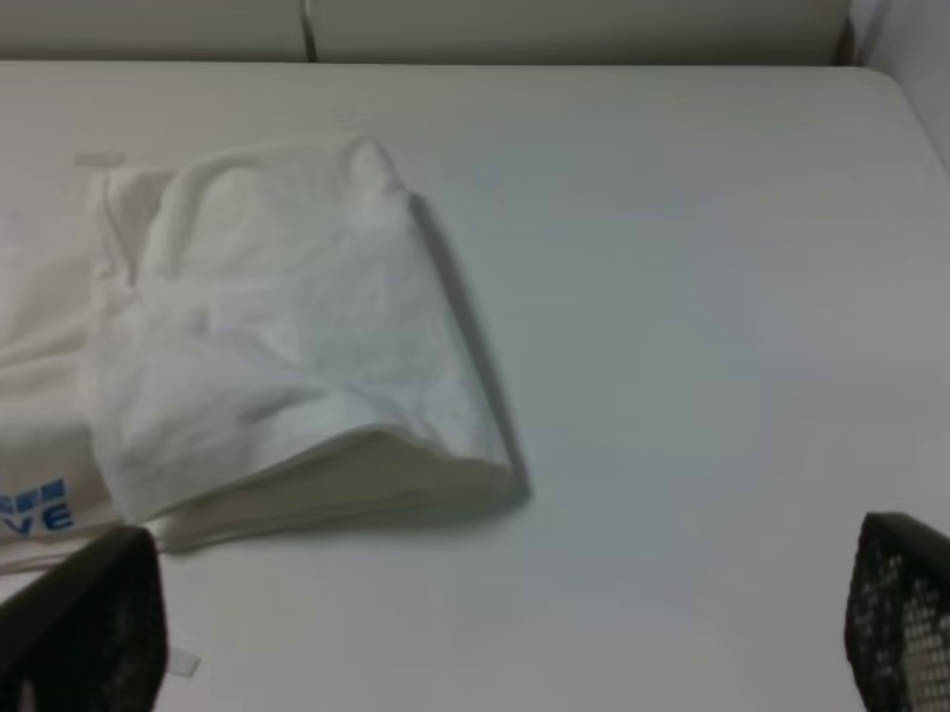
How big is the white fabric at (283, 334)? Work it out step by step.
Actual size: about 17.9 cm
Opposite edges: (81, 370), (449, 305)
Size in pixels = sqrt((449 - 81)^2 + (370 - 305)^2) = 374 px
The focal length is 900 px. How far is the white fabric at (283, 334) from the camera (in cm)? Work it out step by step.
Distance = focal length * actual size / size in pixels = 900 * 17.9 / 374 = 43.1 cm
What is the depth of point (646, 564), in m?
0.411
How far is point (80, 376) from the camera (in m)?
0.432
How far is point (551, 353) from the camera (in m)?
0.493
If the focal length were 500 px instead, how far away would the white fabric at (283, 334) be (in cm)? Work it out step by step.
Distance = focal length * actual size / size in pixels = 500 * 17.9 / 374 = 23.9 cm
